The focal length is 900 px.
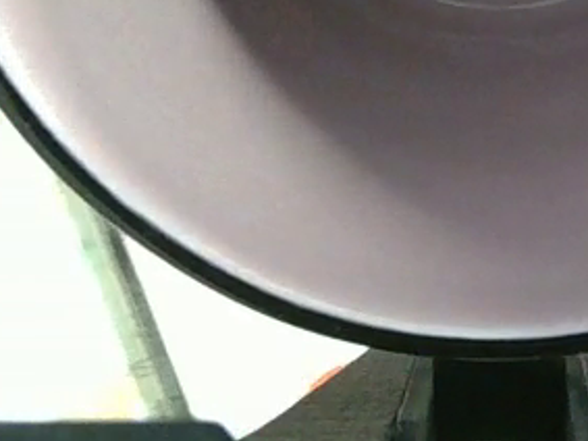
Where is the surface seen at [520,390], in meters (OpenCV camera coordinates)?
(0.027, 0.020, 0.104)

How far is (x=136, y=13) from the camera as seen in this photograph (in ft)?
0.297

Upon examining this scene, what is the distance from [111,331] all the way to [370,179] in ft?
0.898

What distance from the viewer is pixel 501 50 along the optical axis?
0.123 meters

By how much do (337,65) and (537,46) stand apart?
0.099ft

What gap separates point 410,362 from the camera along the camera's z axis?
10.1 centimetres

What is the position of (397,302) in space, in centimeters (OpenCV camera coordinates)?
(1.0, 0.8, 8.6)

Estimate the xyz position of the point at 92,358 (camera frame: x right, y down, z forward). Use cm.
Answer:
(-7.0, 4.9, 35.5)

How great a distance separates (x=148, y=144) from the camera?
8.4 cm

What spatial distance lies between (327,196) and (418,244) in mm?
11

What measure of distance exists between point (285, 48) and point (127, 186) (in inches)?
1.45

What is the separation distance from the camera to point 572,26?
0.406ft

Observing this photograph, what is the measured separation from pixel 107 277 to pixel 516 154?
10.69 inches

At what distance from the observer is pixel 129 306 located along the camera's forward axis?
360 mm

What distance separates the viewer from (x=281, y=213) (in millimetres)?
90

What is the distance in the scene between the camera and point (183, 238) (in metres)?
0.081

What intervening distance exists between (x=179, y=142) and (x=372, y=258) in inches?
0.84

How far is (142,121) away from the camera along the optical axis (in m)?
0.085
